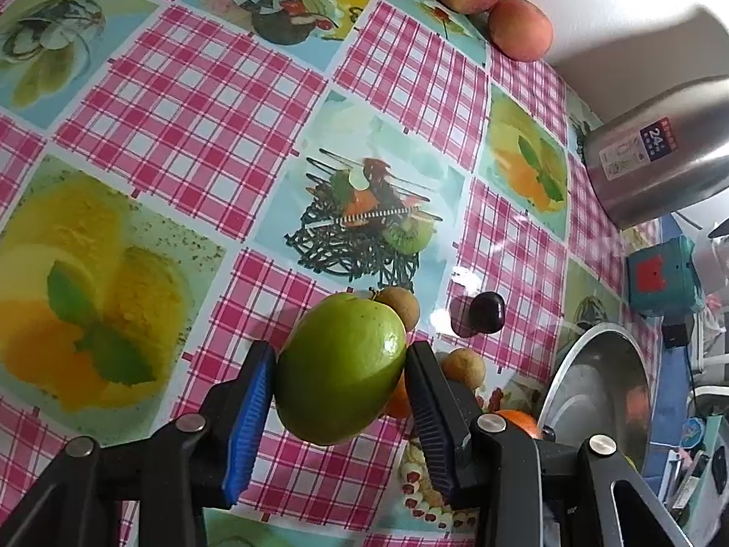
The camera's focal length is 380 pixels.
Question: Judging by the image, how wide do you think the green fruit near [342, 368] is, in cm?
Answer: Something like 3.6 centimeters.

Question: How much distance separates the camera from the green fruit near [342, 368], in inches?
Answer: 4.1 inches or so.

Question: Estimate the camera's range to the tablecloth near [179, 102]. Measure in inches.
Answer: It's about 7.6 inches away.

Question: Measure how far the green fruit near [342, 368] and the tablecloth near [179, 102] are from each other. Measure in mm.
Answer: Just about 171 millimeters.

